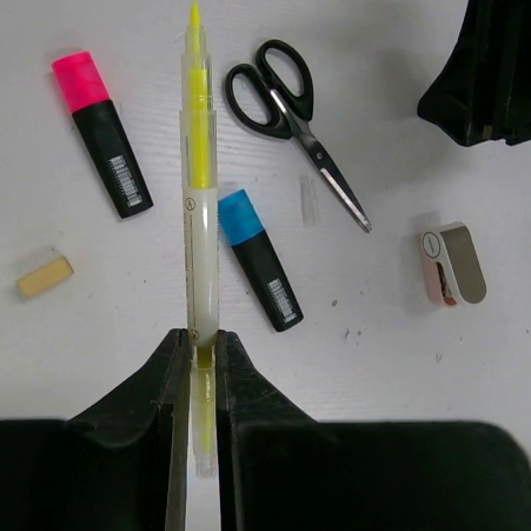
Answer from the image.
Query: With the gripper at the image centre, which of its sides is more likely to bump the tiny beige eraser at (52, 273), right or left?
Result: left
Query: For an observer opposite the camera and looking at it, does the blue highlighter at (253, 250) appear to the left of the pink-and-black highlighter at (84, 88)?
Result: yes
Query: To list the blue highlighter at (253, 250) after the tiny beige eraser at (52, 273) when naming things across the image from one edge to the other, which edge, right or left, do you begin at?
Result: left
